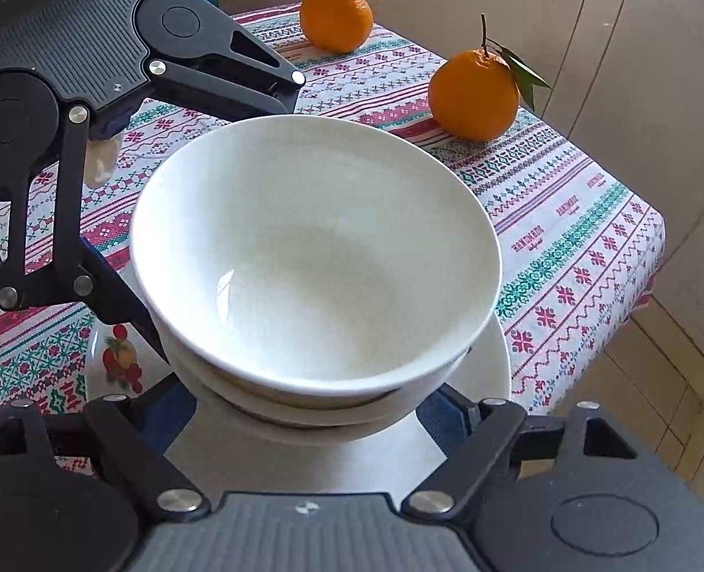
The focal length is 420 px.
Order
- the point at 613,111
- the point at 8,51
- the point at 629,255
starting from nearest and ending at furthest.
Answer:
the point at 8,51 < the point at 629,255 < the point at 613,111

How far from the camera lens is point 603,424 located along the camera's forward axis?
0.262 feet

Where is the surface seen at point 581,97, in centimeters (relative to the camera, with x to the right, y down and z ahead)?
(54.6, -42.8, 82.0)

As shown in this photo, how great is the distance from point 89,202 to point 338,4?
0.315m

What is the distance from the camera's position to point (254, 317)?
0.133 meters

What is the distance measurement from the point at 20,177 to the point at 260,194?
0.287 feet

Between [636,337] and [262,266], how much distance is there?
3.674 ft

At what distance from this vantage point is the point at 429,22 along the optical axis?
1.032 metres

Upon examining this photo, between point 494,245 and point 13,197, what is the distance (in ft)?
0.514

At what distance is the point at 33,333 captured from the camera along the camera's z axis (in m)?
0.197

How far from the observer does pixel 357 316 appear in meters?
0.137

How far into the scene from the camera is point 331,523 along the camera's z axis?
0.053 metres

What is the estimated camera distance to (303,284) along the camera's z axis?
14.2 cm

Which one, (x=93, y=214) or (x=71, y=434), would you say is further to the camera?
(x=93, y=214)

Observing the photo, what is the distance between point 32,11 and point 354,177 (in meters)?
0.143

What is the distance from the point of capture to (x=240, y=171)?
0.133 meters

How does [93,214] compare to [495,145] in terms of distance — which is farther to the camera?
[495,145]

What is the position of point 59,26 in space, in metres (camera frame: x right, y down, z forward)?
(-0.110, -0.101, 0.113)

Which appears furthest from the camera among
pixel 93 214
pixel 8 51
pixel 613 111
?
pixel 613 111

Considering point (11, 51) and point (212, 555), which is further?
point (11, 51)

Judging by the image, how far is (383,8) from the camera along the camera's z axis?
1124 millimetres

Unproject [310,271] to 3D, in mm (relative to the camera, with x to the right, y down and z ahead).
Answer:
(-14, -5, 144)

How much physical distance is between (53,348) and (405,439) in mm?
192
